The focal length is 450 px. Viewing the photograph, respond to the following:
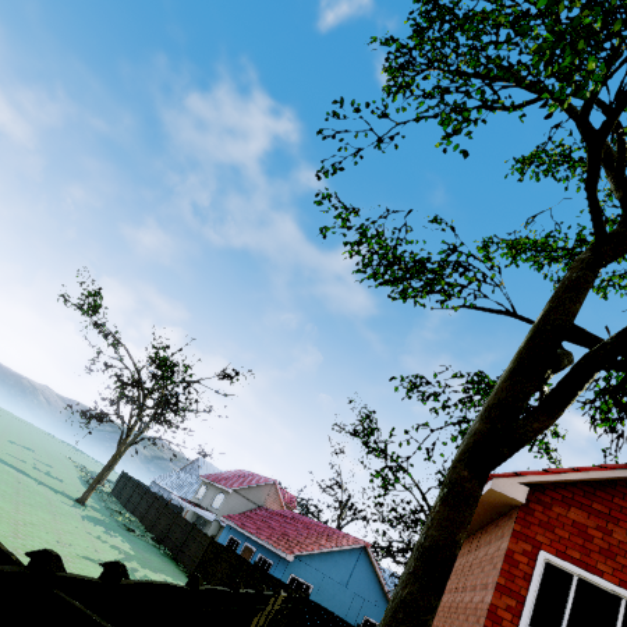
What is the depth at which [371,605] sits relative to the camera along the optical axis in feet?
96.5

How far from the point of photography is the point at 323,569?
91.3 ft

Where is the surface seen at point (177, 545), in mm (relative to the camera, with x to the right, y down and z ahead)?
(-9085, 15445, 27643)

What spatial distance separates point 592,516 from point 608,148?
7600mm

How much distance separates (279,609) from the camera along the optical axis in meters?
16.6

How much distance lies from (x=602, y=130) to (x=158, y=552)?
29.5 m

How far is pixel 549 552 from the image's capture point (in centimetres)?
795

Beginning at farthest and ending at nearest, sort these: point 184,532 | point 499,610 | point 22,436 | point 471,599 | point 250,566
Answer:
point 22,436, point 184,532, point 250,566, point 471,599, point 499,610

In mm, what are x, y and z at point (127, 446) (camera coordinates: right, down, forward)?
(-21869, 15673, 49345)

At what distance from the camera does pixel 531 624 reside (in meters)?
9.32

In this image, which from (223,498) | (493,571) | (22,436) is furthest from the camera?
(22,436)

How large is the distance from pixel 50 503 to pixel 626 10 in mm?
27493

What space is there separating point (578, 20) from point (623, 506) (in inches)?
309

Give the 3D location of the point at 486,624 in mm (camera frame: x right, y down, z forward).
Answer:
(2948, 5373, 7399)

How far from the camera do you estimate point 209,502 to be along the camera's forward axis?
4501cm

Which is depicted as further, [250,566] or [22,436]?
[22,436]

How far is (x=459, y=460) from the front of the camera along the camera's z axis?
21.5 feet

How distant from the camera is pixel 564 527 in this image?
26.8ft

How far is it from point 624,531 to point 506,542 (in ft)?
6.60

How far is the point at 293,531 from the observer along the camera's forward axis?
102ft

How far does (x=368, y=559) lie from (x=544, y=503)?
25.5 metres

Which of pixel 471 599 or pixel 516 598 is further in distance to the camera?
pixel 471 599

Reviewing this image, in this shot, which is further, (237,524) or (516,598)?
(237,524)
